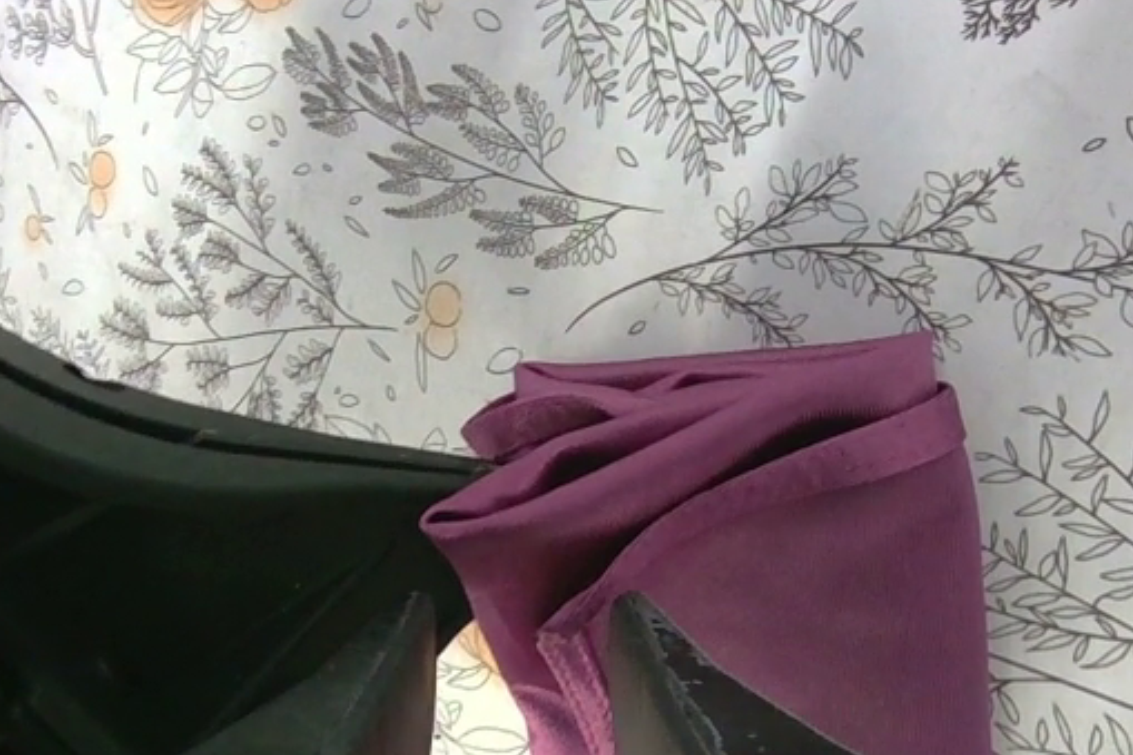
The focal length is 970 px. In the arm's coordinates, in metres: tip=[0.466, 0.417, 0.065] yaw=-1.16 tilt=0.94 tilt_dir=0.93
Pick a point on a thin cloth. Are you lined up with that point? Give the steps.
Thin cloth: pixel (742, 484)
Spot straight below the gripper: (535, 607)
Offset right in the image ≈ 0.027 m
Offset up in the image ≈ 0.020 m
Image right, in the arm's axes = (cos(yaw), sin(yaw)) = (cos(-1.16), sin(-1.16)) = (0.399, -0.917)
Image up, in the arm's axes = (-sin(yaw), cos(yaw)) = (0.917, 0.399)
Move = offset right × image right + offset up × image up = 0.027 × (0.399, -0.917) + 0.020 × (0.917, 0.399) = (0.029, -0.017) m
Goal = tip + move = (0.466, 0.417) + (0.029, -0.017) = (0.495, 0.400) m
Distance to move = √(0.029² + (-0.017)²) = 0.034 m
Lined up (within 0.02 m)? 0.034 ≥ 0.02, so no
